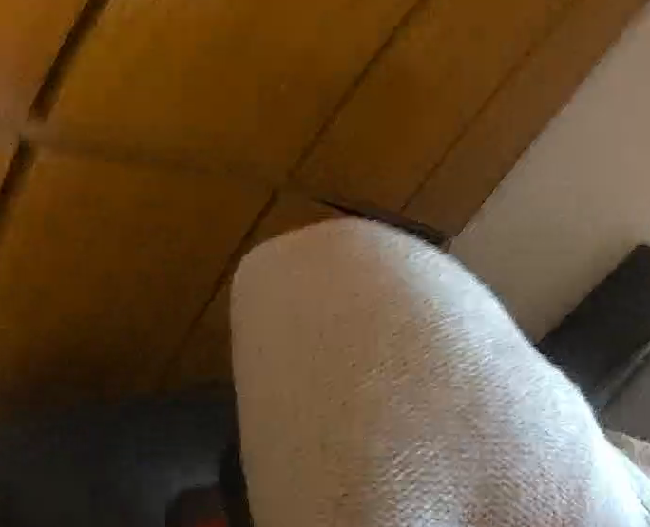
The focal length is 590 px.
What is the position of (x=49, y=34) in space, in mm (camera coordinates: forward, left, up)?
(402, 212, 194)

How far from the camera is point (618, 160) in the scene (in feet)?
3.779

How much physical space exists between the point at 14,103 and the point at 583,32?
39.38 inches

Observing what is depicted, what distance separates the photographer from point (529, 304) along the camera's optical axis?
1.234 meters

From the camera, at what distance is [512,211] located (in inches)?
49.79

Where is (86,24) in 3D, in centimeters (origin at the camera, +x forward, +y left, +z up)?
(42.3, 19.1, 20.7)

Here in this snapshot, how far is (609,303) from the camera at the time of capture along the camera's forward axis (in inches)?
42.93

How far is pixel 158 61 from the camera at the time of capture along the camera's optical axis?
50.4 centimetres

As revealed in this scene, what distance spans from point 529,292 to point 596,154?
35.1cm

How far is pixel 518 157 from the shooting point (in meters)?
1.222

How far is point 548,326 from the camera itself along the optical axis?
1208 mm

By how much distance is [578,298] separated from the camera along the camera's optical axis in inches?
46.51

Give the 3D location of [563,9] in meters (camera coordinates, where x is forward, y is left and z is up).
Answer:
(0.909, -0.396, 0.475)

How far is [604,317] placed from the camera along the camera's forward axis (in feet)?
3.560
